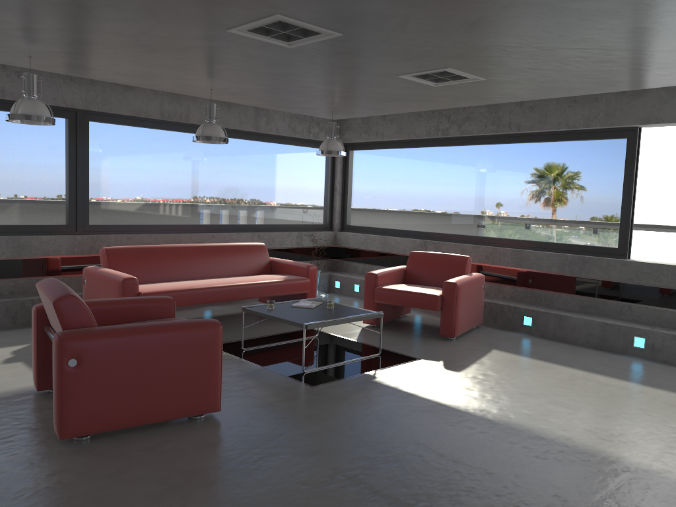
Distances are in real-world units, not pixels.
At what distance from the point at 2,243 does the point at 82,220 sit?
3.03 feet

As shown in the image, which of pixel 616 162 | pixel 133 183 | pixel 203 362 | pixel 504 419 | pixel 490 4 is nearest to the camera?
pixel 490 4

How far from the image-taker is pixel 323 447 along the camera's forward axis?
11.8 feet

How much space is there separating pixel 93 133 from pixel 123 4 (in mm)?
4012

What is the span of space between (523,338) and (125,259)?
15.2 ft

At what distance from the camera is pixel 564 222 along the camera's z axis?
23.8ft

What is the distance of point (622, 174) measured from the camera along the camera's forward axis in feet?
22.1

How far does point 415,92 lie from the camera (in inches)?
237

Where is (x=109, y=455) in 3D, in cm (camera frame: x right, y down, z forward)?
(-132, 117, 338)

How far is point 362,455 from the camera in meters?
3.51

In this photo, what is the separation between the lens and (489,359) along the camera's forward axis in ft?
19.0

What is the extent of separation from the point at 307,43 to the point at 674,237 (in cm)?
669

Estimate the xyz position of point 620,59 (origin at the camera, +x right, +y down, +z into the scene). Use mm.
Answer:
(2099, -1442, 4343)

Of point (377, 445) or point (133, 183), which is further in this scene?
point (133, 183)

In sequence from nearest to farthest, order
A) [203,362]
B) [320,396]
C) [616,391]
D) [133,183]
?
[203,362] < [320,396] < [616,391] < [133,183]

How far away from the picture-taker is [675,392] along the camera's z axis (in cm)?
498

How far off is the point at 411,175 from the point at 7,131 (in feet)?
17.7

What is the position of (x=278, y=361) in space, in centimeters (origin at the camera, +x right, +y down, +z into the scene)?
(-56, 100, 544)

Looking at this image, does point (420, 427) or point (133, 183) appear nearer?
point (420, 427)

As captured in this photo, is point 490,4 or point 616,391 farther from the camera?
point 616,391

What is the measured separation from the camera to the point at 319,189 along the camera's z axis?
32.2ft

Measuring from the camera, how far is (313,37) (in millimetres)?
4121

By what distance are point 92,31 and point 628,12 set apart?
11.5ft
